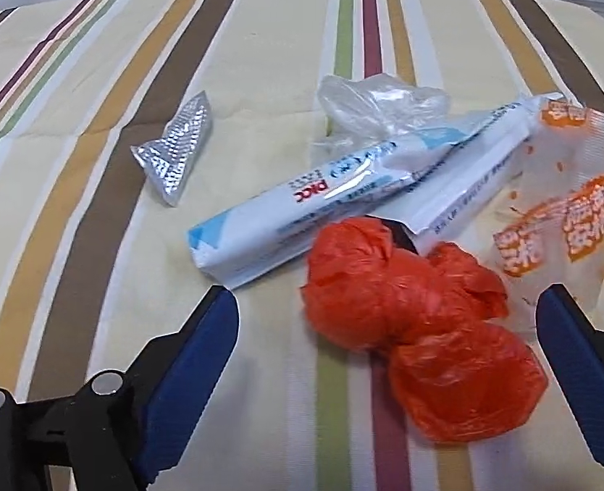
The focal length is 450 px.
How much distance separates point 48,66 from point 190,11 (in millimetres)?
137

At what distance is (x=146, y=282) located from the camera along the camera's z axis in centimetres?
19.4

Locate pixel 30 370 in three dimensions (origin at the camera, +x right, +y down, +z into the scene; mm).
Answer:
(-125, 60, 171)

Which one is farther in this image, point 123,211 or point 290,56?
point 290,56

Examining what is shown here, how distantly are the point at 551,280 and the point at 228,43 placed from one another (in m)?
0.28

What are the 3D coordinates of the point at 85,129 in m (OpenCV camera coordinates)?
(-0.144, -0.068, 0.262)

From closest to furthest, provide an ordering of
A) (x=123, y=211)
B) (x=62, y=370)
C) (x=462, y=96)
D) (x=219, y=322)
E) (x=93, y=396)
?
(x=93, y=396), (x=219, y=322), (x=62, y=370), (x=123, y=211), (x=462, y=96)

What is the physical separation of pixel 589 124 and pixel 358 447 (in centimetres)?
15.7

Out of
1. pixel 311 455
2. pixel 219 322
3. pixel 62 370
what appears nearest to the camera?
pixel 219 322

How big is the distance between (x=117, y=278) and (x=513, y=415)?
0.562ft

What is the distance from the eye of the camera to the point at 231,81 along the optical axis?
0.909 feet

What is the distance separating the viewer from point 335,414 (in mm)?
155

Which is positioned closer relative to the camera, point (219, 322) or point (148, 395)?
point (148, 395)

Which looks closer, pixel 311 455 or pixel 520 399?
pixel 520 399

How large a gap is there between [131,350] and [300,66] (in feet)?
0.68

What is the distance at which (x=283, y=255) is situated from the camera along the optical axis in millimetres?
178

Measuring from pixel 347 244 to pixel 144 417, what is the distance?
0.09 metres

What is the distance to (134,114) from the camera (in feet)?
0.88

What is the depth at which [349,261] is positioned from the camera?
143mm

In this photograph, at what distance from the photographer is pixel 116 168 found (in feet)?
0.78

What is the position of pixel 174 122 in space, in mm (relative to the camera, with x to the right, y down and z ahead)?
(-74, -66, 241)

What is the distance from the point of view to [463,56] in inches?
11.00

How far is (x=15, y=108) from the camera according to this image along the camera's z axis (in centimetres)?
28.7
